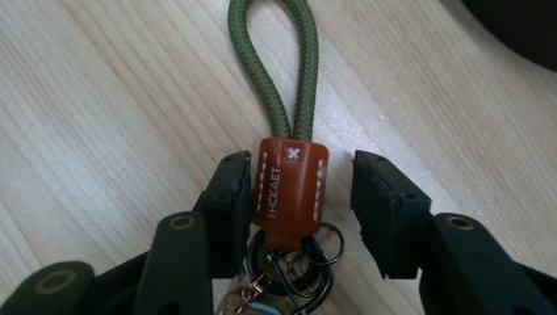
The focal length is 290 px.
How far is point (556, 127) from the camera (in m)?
0.111
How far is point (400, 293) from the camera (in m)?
0.110
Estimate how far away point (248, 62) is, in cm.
10.9
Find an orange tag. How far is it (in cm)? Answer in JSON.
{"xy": [290, 175], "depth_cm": 9.9}
